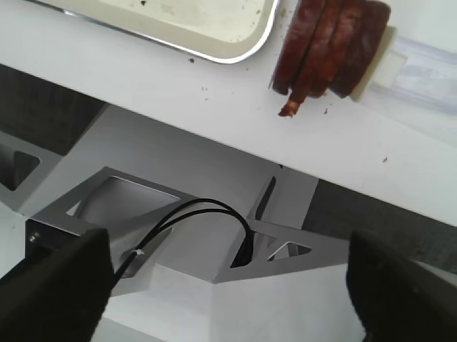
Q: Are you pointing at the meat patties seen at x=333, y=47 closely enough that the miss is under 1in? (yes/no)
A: no
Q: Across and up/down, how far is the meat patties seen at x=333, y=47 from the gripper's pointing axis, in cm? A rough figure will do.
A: Shift 5cm to the right and 6cm up.
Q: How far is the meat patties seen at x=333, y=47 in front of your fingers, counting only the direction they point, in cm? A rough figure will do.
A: The meat patties seen at x=333, y=47 is 8cm ahead.
